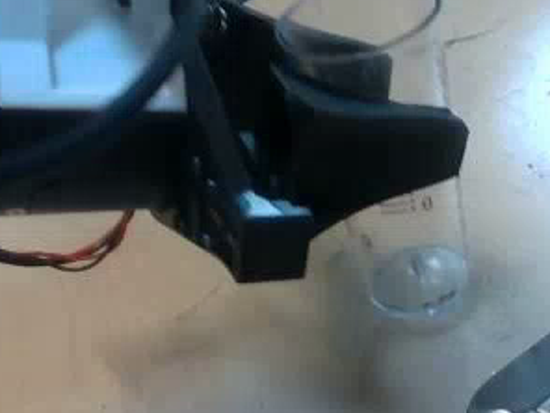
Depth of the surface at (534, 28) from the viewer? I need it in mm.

It's about 587 mm away.

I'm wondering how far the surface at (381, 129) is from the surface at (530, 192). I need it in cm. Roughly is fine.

Around 17 cm, point to point.

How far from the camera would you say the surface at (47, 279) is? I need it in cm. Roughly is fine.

I'd say 50 cm.

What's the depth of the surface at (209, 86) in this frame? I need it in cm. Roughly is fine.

About 32 cm.

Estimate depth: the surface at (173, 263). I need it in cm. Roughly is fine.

Roughly 50 cm from the viewpoint.

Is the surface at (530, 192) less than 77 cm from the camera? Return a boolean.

True

